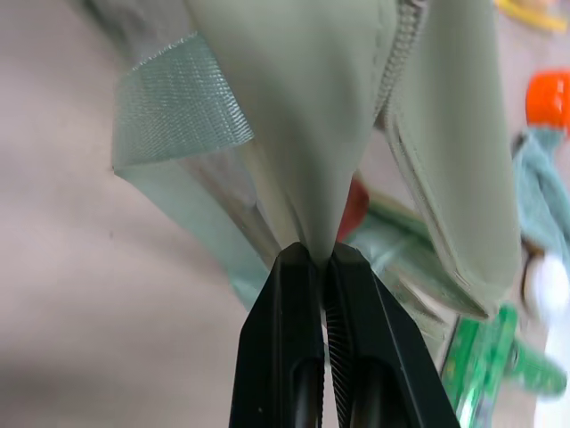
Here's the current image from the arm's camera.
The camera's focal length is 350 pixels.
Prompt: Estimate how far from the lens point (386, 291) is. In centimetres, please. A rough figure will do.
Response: ~7 cm

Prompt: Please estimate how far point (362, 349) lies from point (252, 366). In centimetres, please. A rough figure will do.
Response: ~2 cm

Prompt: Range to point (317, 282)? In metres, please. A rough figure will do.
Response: ~0.08 m

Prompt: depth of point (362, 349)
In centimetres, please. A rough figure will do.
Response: ~6 cm

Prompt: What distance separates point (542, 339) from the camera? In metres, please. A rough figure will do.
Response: ~0.49 m

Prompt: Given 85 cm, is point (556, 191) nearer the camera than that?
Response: Yes

